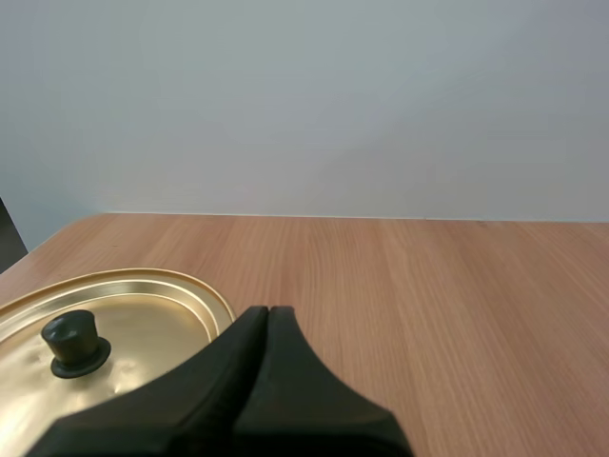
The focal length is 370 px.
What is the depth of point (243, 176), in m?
0.483
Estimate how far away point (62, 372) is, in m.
0.182
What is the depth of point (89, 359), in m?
0.189
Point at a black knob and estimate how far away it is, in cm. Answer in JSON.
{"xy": [72, 341], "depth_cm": 17.9}
